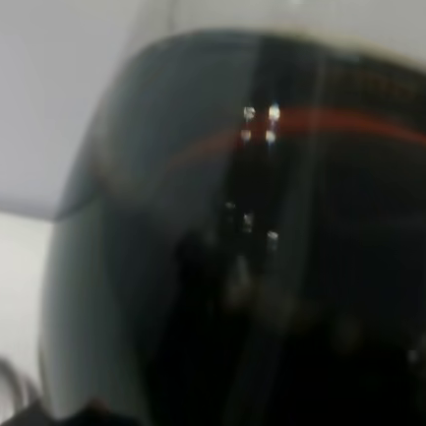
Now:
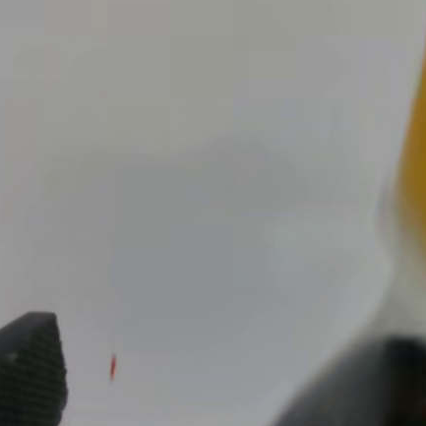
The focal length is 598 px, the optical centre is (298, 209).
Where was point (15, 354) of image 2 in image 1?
on the gripper
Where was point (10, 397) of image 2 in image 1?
on the gripper
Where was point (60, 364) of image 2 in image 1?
on the gripper
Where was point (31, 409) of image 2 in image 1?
on the gripper
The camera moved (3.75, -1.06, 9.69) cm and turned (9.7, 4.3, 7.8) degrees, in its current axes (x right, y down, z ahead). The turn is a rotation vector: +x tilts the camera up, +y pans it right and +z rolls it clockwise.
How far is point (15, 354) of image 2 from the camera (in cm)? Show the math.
In image 1: it moves with the camera, so can't triangulate
Depth ~ 9.8 cm
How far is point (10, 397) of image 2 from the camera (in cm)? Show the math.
In image 1: it moves with the camera, so can't triangulate
Depth ~ 9.7 cm
